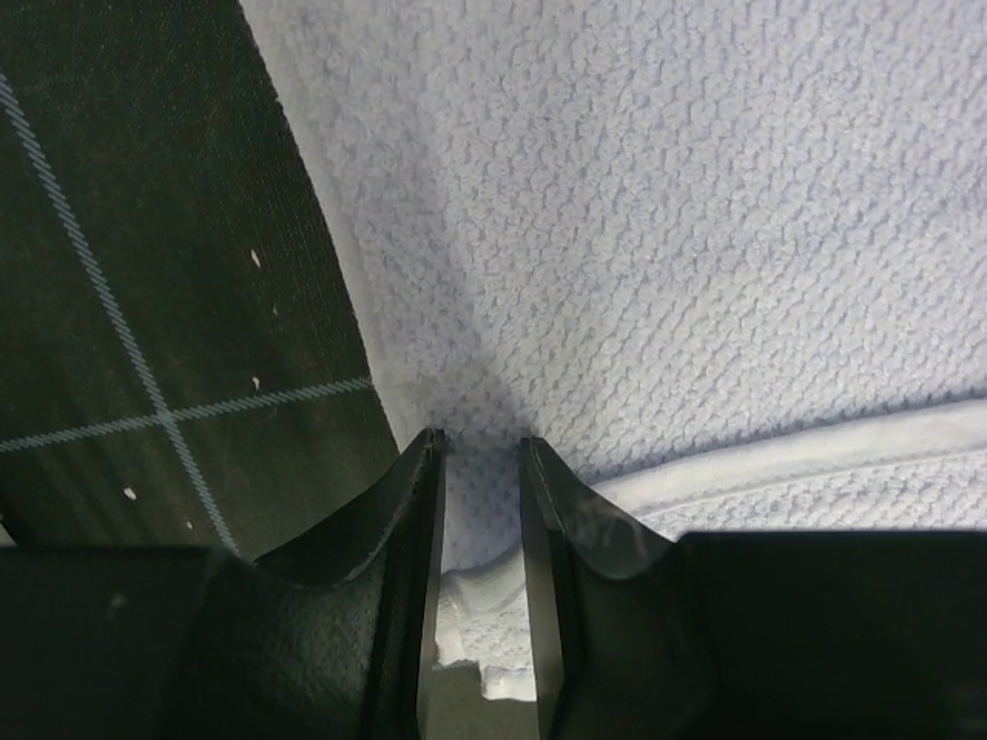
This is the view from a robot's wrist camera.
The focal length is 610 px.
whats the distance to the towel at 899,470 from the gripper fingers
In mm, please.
103 millimeters

